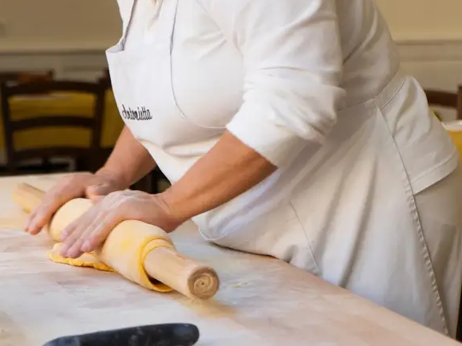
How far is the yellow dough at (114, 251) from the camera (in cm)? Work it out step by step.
Edges: (60, 208), (172, 246)
Actual size ~ 14.0 cm
Size in pixels = sqrt((172 - 60)**2 + (246 - 208)**2) = 118 px
Focal length ~ 1410 px
Depth = focal length * actual size / size in pixels = 1410 * 14.0 / 118 = 167.3 cm
